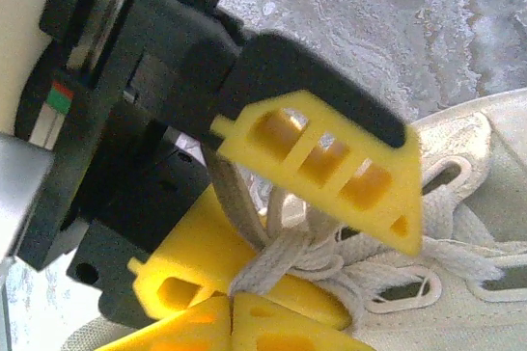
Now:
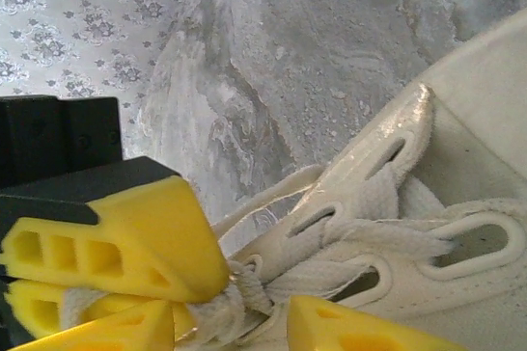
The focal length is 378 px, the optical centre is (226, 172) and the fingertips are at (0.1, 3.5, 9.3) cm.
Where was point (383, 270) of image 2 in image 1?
[435, 283]
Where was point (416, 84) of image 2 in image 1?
[470, 111]
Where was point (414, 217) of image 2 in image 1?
[468, 241]
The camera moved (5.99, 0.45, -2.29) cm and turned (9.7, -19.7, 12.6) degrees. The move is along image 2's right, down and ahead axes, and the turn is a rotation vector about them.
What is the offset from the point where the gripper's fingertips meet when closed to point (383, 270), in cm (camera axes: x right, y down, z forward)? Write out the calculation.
In image 1: (435, 283)
Lens distortion: small
Corrected for the turn = (435, 283) rotated by (-9.7, 19.7, -12.6) degrees = (723, 322)
Parallax in x = 723 − 383 = 340 px
Pixels from centre = 723 − 226 = 497 px
Depth = (focal length × move right − pixels from centre × move ahead) ÷ parallax = (378 × 5.99 − 497 × (-2.29)) ÷ 340 = (2264.22 − (-1138.13)) ÷ 340 = 3402.35 ÷ 340 = 10.0 cm
Right of the camera = (x − centre x) × depth ÷ focal length = (383 − 226) × 10.0 ÷ 378 = 4.2 cm
Down from the camera = (y − centre y) × depth ÷ focal length = (270 − 172) × 10.0 ÷ 378 = 2.6 cm
From the fingertips = (right, down, depth) − fingertips = (4.2, 2.6, 10.0) − (0.1, 3.5, 9.3) = (4.1, -0.9, 0.7) cm
Between the fingers? maybe
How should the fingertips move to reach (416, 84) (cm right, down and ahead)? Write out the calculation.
In image 1: (470, 111)
Lens distortion: small
Corrected for the turn = (470, 111) rotated by (-9.7, 19.7, -12.6) degrees = (682, 80)
Parallax in x = 682 − 416 = 266 px
Pixels from centre = 682 − 226 = 456 px
Depth = (focal length × move right − pixels from centre × move ahead) ÷ parallax = (378 × 5.99 − 456 × (-2.29)) ÷ 266 = (2264.22 − (-1044.24)) ÷ 266 = 3308.46 ÷ 266 = 12.4 cm
Right of the camera = (x − centre x) × depth ÷ focal length = (416 − 226) × 12.4 ÷ 378 = 6.2 cm
Down from the camera = (y − centre y) × depth ÷ focal length = (84 − 172) × 12.4 ÷ 378 = -2.9 cm
From the fingertips = (right, down, depth) − fingertips = (6.2, -2.9, 12.4) − (0.1, 3.5, 9.3) = (6.1, -6.4, 3.1) cm
Between the fingers? no
